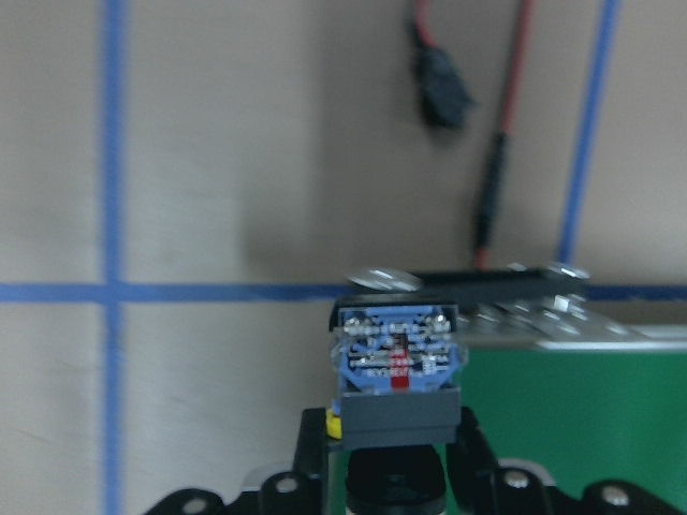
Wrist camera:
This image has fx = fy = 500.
**distance from camera to pixel (604,244)? Use millimeters.**
288 millimeters

**Next: pixel (385,32) or pixel (549,278), which is closer to the camera?**
pixel (385,32)

**Camera distance of pixel (411,76)? Use millimeters.**
246 millimeters

**What's the straight distance from pixel (411,76) over to pixel (327,18)? Use millimeters.**
48 millimeters

**Estimate the real-world distance between pixel (385,32) and pixel (94,73). Use millimeters.**
135 millimeters

**Calculate the distance from pixel (604,244) to pixel (549,278). Use millimeters.**
44 millimeters

**At what distance from the camera does pixel (94,73) appear? Use millimeters.**
221 millimeters

